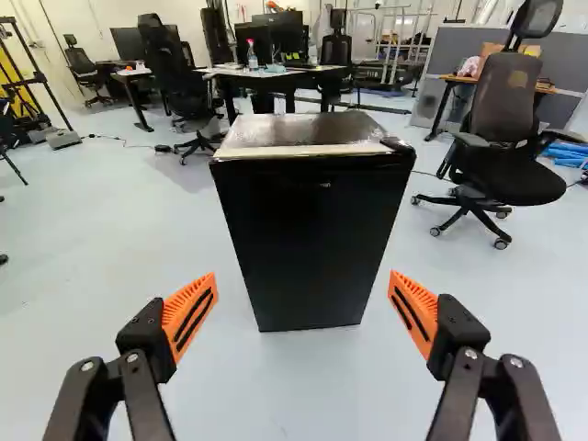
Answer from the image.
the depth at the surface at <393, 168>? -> 0.52 metres.
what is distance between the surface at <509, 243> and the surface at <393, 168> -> 1.46 metres.
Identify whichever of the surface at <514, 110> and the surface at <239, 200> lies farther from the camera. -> The surface at <514, 110>.
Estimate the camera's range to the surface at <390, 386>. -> 0.83 metres.
